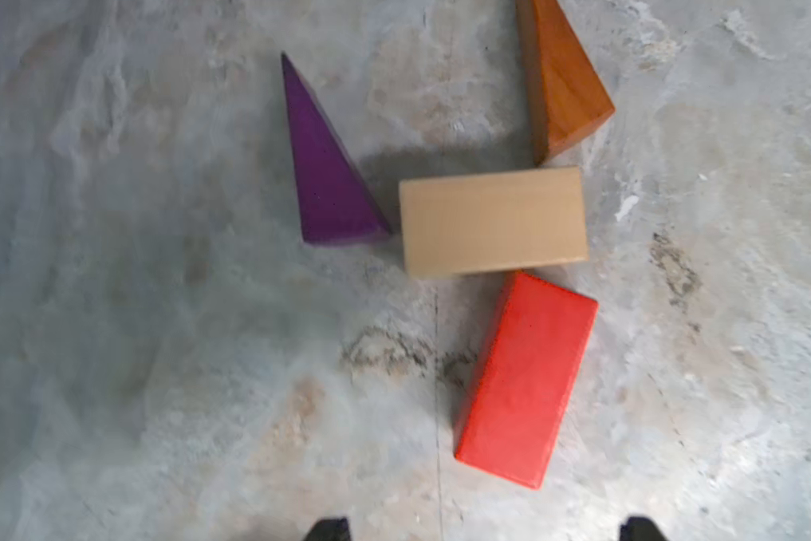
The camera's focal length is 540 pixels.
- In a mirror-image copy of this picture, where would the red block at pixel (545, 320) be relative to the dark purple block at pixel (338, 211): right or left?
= left
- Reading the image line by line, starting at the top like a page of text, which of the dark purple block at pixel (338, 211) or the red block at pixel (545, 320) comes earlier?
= the dark purple block
